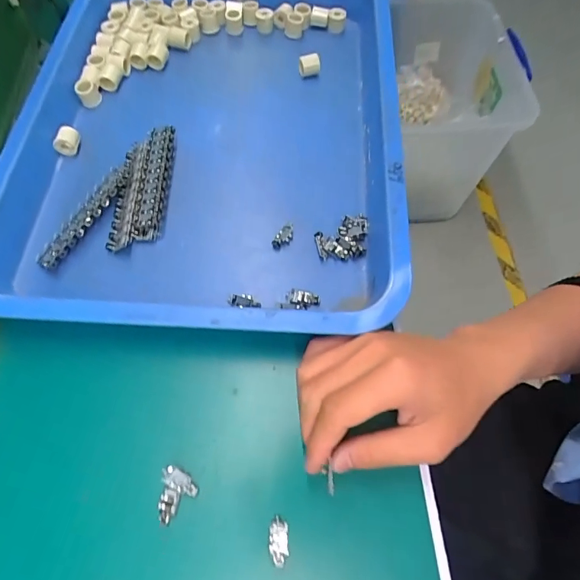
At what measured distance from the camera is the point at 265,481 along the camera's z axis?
0.354 metres

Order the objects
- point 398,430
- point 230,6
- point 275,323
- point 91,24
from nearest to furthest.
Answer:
point 398,430, point 275,323, point 91,24, point 230,6

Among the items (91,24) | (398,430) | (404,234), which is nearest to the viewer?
(398,430)

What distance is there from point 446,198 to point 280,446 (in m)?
0.955

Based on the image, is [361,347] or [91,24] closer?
[361,347]

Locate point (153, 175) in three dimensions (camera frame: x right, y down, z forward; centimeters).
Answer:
(-12.0, -10.1, 38.2)

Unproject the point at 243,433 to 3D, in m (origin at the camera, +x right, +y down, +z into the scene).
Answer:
(-0.039, 0.120, 0.360)

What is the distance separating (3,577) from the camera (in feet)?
0.914

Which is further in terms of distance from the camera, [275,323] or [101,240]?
[101,240]

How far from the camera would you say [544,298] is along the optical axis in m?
0.357

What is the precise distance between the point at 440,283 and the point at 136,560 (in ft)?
4.283

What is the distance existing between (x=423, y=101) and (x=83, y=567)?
1.319 m

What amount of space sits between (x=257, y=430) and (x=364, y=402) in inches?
5.52

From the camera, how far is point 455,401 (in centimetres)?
26.7

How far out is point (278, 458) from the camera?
0.359 metres

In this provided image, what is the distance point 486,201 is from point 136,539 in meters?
1.274

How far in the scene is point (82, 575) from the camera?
0.297m

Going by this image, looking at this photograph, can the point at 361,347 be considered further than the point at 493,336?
No

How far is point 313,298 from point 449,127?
791mm

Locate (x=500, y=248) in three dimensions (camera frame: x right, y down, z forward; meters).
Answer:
(0.599, -0.118, 1.231)

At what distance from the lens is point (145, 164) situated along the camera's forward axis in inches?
15.34

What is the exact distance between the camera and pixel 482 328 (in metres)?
0.323

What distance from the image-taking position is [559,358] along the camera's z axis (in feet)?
1.071
